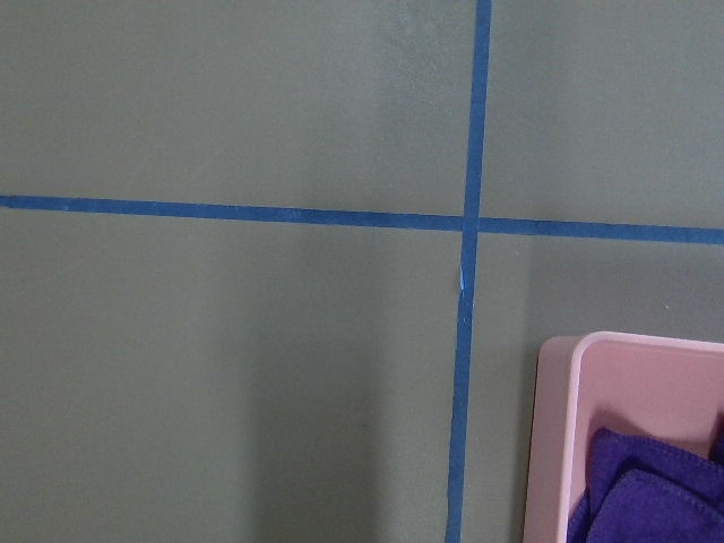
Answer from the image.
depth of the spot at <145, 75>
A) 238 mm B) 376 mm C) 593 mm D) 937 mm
B
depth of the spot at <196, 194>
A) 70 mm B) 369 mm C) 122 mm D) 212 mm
B
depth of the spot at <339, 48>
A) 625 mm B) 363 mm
B
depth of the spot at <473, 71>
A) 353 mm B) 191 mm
A
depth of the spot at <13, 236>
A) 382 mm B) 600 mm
A
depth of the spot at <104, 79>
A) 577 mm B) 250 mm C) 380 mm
C
